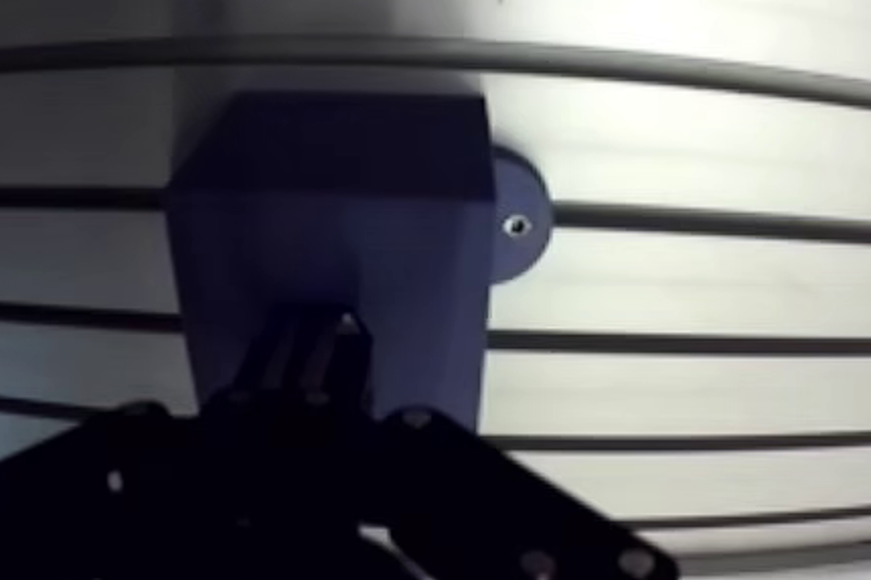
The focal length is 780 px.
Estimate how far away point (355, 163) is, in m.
0.181
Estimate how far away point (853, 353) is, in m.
0.276
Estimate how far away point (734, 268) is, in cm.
25.4
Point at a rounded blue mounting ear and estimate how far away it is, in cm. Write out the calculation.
Position in the image: (523, 230)
Opposite edges: (521, 273), (524, 159)
Size in pixels = sqrt((524 - 521)^2 + (273 - 159)^2) = 114 px
True size ≈ 3.6 cm
Distance = focal length * true size / size in pixels = 780 * 3.6 / 114 = 24.6 cm
